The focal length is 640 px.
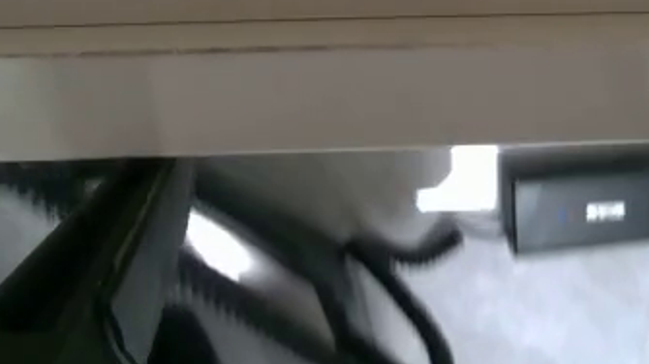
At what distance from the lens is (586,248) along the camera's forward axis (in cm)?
68.8

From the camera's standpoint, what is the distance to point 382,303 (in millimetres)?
596

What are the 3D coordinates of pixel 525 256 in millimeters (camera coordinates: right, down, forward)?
(226, 84, 693)

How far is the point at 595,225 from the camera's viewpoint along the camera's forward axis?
0.67m

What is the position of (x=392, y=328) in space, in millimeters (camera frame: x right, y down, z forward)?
(63, 134, 584)

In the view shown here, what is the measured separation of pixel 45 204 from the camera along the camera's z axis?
1.385ft

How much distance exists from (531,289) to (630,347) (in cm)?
16.6

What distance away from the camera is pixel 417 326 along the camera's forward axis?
0.57m

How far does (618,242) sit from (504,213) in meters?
0.13

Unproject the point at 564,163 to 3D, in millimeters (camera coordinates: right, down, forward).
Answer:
(253, -19, 644)

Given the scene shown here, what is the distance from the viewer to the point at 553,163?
0.65 m

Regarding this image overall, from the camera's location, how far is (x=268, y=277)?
0.46 m

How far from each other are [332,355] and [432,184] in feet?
0.82

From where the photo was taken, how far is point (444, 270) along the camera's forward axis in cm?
72.6

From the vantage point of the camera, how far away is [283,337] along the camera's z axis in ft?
1.53
